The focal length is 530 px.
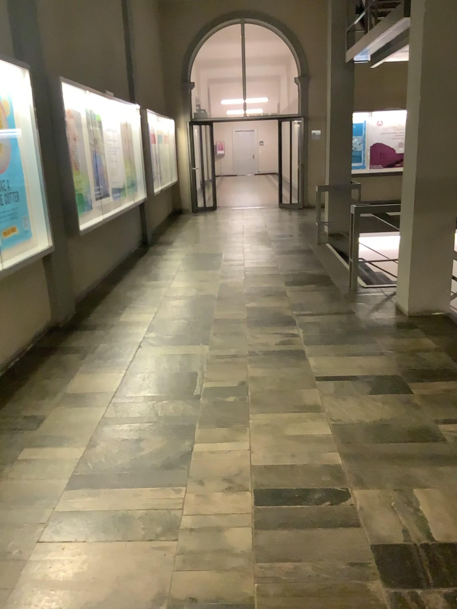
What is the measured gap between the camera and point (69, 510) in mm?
2360

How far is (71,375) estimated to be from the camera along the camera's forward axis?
12.6 ft

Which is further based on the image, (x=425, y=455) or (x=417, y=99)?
(x=417, y=99)

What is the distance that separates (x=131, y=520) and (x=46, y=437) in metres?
0.94

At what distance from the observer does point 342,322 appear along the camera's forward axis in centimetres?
466

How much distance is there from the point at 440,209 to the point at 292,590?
3614 millimetres

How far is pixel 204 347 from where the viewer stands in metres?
4.25

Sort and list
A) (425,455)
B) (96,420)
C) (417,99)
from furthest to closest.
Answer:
1. (417,99)
2. (96,420)
3. (425,455)

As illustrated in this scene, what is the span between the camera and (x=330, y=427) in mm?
2977

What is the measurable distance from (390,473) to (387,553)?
549mm

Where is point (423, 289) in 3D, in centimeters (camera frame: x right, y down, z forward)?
(174, -13, 479)

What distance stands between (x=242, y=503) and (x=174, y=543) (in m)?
0.37

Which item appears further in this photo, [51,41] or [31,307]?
[51,41]

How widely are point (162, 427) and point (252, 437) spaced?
533 mm

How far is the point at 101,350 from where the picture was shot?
14.0 ft

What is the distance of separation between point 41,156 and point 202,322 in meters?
1.95

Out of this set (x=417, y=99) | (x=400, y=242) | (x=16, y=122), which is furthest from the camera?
(x=400, y=242)

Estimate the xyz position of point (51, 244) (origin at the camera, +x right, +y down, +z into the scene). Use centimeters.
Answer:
(-152, -51, 460)

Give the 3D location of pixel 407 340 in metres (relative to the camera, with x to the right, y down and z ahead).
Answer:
(1.43, 0.28, 4.26)

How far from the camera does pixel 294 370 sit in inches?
148

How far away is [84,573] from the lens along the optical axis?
201cm

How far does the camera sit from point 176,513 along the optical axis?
2329 mm

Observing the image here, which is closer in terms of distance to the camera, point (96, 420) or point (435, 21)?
point (96, 420)
